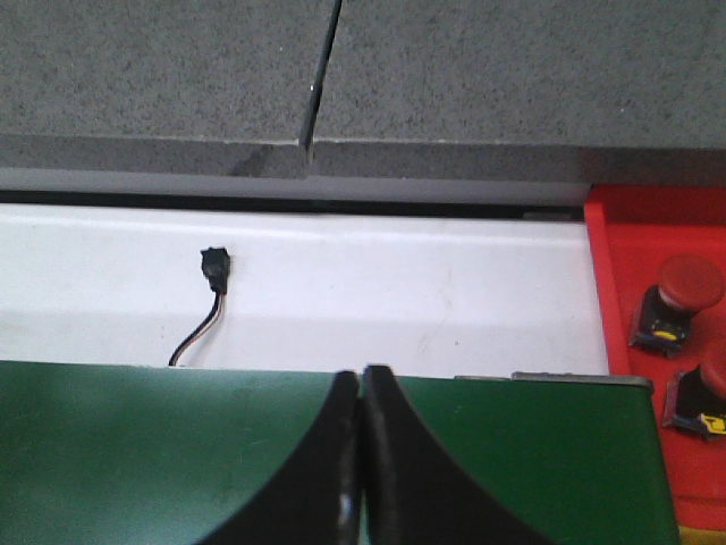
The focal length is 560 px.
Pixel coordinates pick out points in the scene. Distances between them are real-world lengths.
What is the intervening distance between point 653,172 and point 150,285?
398mm

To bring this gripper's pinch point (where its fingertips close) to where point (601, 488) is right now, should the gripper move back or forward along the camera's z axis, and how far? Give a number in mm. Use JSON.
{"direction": "forward", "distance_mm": 174}

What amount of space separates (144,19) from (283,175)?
21.9 cm

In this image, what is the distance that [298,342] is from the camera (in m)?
0.42

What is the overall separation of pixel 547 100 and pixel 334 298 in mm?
220

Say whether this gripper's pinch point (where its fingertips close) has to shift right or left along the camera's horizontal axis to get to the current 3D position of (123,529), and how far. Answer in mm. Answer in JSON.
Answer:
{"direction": "left", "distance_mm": 128}

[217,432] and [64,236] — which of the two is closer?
[217,432]

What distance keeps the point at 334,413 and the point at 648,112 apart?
0.40 metres

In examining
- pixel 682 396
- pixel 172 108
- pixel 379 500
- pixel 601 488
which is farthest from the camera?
pixel 172 108

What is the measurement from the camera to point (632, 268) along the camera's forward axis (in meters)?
0.43

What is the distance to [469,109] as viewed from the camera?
0.42m

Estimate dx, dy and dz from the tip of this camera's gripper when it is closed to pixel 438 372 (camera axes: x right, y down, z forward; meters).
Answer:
(0.054, 0.050, 0.286)

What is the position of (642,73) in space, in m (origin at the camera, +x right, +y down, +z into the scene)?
(0.214, -0.140, 0.426)

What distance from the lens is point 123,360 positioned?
0.43m

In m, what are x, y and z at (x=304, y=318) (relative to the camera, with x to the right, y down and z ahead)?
(-0.043, 0.046, 0.436)

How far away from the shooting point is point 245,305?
447mm

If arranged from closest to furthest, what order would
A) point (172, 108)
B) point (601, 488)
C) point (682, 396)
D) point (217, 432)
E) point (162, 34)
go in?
point (601, 488), point (217, 432), point (682, 396), point (172, 108), point (162, 34)

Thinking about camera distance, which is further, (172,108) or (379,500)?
(172,108)

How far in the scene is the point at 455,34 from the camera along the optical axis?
471mm

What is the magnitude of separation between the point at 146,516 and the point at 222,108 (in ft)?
0.95

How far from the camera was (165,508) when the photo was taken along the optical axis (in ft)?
0.99

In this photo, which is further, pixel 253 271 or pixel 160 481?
pixel 253 271

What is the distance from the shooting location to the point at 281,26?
0.49m

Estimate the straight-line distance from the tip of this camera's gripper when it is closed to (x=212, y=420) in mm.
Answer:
236

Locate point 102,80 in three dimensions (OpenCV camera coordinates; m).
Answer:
(-0.215, -0.150, 0.472)

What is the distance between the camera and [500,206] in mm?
484

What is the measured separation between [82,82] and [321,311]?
279mm
